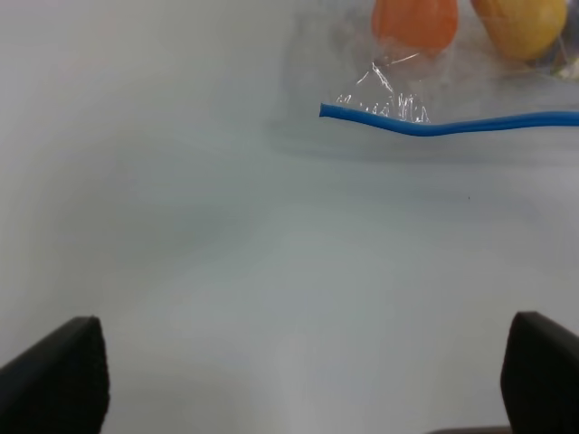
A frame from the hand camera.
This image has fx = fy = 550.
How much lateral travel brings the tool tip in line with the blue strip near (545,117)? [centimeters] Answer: 22.0 cm to the right.
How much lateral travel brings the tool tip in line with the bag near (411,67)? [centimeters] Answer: 10.9 cm to the right.
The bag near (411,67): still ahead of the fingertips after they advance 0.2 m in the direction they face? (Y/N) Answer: Y.
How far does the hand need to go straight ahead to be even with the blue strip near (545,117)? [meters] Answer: 0.380 m.
